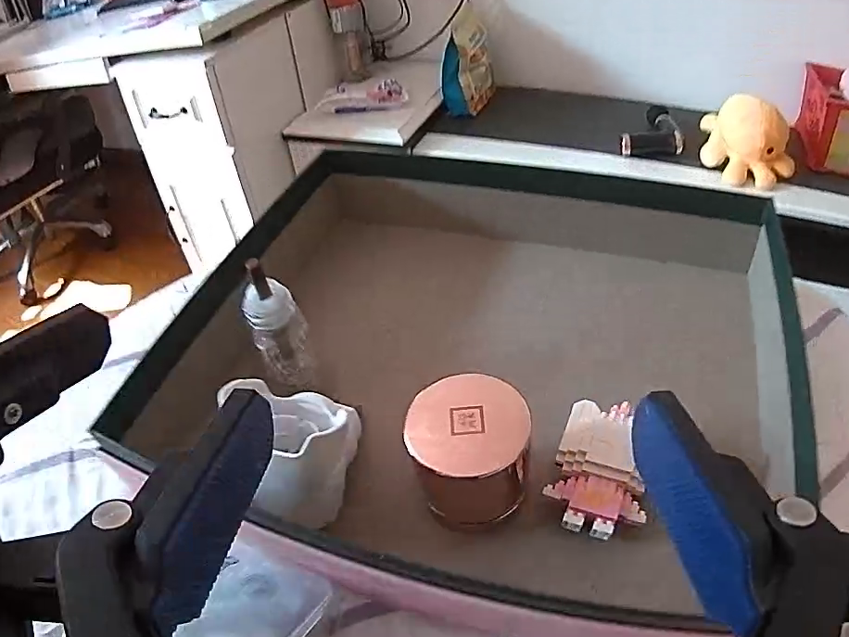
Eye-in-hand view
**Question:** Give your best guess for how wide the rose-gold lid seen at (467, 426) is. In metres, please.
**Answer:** 0.045

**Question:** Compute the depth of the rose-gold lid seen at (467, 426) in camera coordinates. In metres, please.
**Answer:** 0.196

